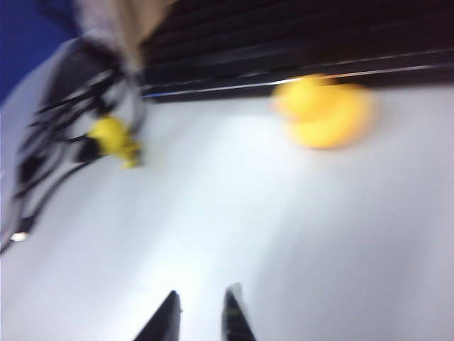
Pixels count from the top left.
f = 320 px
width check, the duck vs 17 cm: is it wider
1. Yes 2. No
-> 2. No
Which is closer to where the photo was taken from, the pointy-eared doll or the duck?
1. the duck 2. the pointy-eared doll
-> 1. the duck
